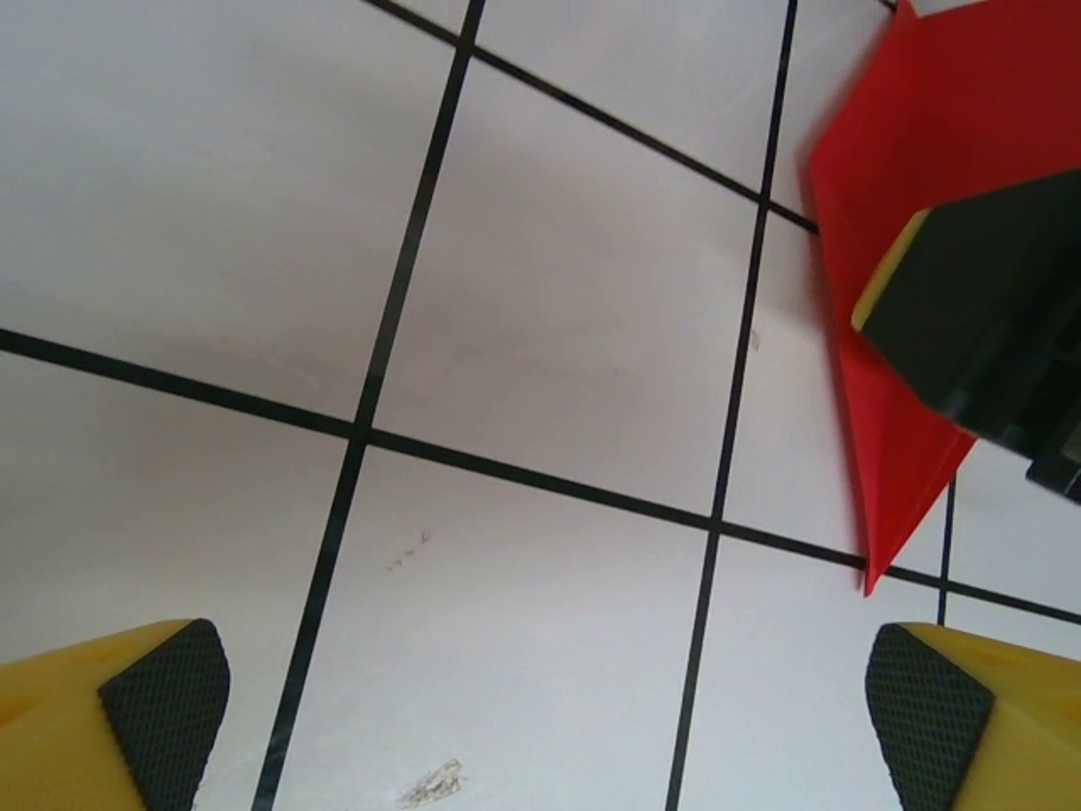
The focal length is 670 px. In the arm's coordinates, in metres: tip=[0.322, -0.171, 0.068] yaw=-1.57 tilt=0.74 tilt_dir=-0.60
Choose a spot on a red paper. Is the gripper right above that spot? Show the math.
Red paper: pixel (963, 108)
Where the gripper would land: (419, 596)
Offset right in the image ≈ 0.171 m
Offset up in the image ≈ 0.148 m
Image right, in the arm's axes = (cos(yaw), sin(yaw)) = (cos(-1.57), sin(-1.57)) = (0.001, -1.000)
Image up, in the arm's axes = (-sin(yaw), cos(yaw)) = (1.000, 0.001)
Move = offset right * image right + offset up * image up = 0.171 * (0.001, -1.000) + 0.148 * (1.000, 0.001) = (0.148, -0.171) m
New position = tip + move = (0.322, -0.171) + (0.148, -0.171) = (0.470, -0.342) m
Length of the move = sqrt(0.148^2 + (-0.171)^2) = 0.226 m
Lined up (within 0.02 m)? 0.226 >= 0.02, so no
